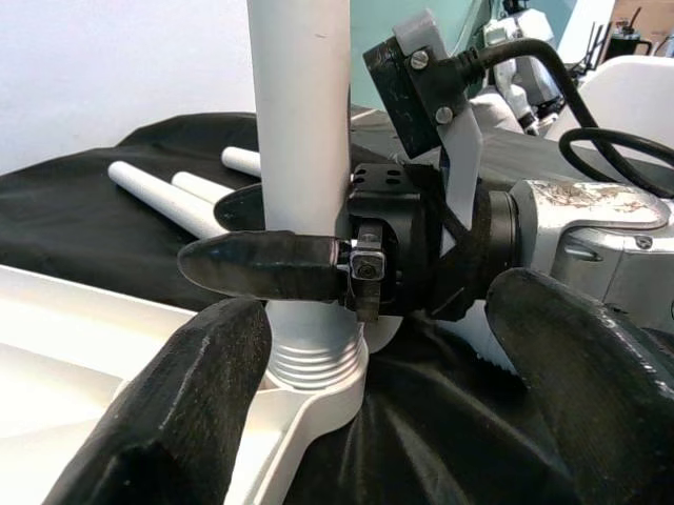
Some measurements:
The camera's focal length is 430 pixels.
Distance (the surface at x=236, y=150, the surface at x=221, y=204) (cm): 26.7
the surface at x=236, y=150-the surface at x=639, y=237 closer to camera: surface at x=639, y=237
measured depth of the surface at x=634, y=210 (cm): 15.7
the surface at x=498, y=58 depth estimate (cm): 14.7
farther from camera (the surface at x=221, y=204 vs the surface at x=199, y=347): surface at x=221, y=204
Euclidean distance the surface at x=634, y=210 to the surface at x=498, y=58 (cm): 7.6
